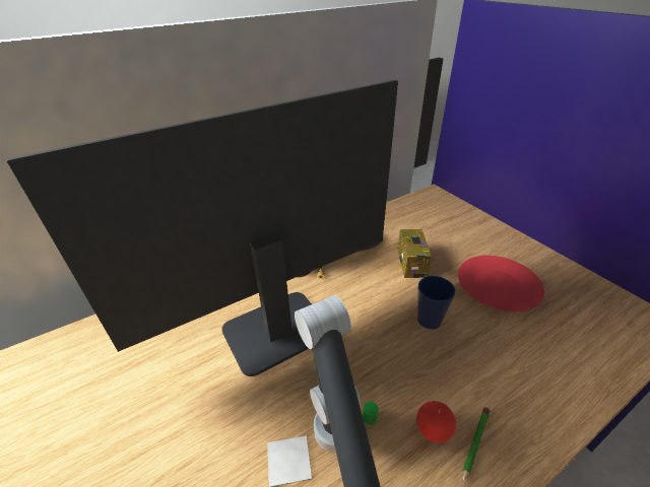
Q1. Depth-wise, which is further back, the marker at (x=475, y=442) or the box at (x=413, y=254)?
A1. box

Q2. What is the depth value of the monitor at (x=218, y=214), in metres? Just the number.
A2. 0.635

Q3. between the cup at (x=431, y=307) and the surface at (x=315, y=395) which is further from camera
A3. cup at (x=431, y=307)

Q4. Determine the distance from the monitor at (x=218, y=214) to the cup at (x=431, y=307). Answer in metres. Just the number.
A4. 0.496

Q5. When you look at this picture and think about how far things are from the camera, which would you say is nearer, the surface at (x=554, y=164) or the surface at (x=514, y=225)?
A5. surface at (x=554, y=164)

